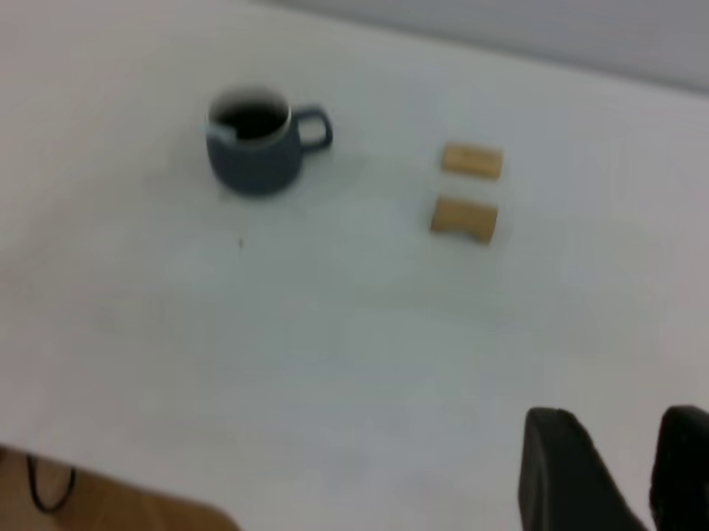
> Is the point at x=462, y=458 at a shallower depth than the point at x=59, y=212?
Yes
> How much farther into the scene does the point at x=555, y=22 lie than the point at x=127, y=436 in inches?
7.7
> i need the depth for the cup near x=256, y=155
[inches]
24.5
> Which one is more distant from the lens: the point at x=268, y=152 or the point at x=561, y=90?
point at x=561, y=90
